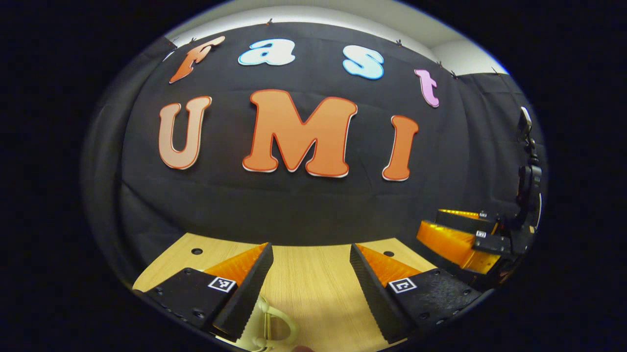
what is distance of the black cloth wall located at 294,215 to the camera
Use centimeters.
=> 59.4 cm
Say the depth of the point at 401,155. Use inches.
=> 22.6 in
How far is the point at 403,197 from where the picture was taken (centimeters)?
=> 62.7 cm
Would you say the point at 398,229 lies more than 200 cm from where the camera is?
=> No
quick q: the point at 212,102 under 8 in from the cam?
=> No
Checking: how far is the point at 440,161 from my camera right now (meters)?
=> 0.578 m
